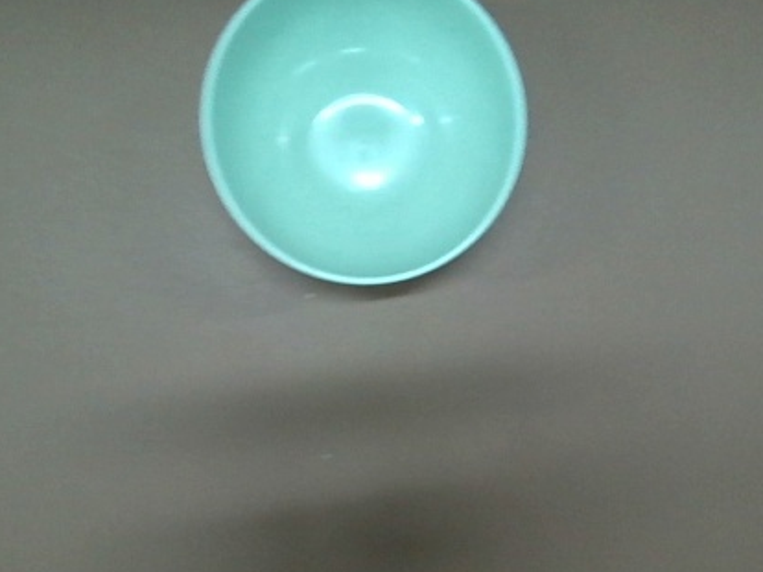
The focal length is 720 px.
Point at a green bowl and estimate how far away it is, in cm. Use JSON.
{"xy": [365, 102], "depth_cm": 33.8}
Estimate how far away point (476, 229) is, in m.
0.308
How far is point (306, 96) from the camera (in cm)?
33.2
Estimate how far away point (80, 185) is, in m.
0.348
